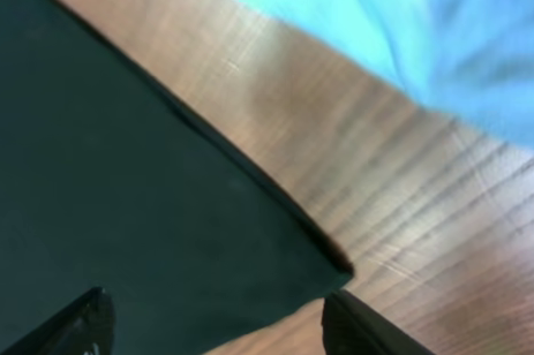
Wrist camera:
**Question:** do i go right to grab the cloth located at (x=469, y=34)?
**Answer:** yes

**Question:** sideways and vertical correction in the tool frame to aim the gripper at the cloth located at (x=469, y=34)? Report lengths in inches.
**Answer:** Move 3.0 inches right and 2.5 inches up.

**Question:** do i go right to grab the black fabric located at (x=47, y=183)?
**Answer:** no

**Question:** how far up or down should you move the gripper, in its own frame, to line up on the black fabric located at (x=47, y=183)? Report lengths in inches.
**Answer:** Move 1.2 inches down.

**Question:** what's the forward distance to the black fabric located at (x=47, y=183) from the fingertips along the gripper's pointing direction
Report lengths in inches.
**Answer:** Roughly 5.1 inches.

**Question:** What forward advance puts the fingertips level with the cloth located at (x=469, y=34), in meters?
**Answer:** 0.046 meters or so.

